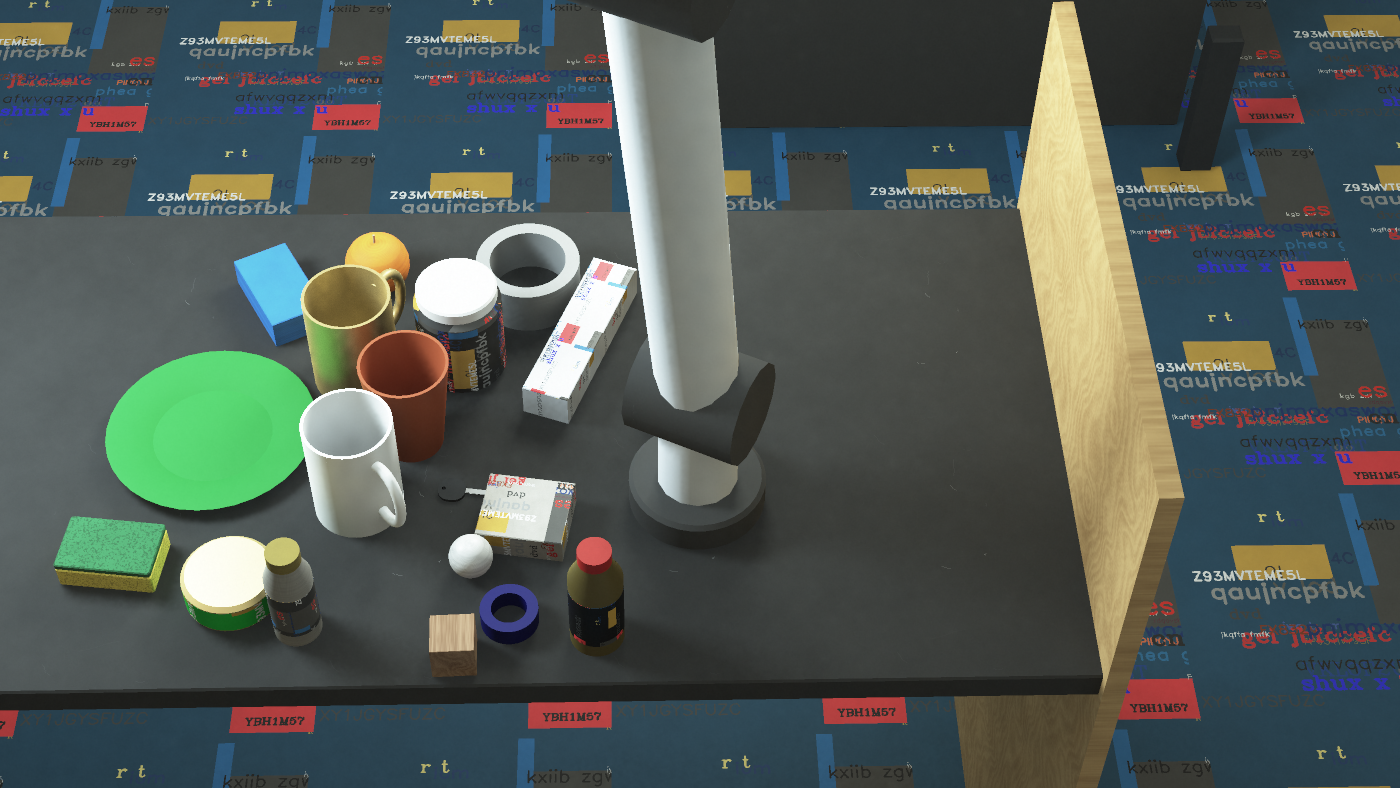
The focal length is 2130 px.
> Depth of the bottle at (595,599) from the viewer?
5.9 feet
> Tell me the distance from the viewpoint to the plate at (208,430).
6.7 feet
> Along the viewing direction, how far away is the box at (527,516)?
6.4 feet
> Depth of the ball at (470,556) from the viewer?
6.2 feet
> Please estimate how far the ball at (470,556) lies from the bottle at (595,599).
0.5 feet
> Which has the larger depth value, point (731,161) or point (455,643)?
point (731,161)
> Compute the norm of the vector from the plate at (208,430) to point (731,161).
5.1 feet
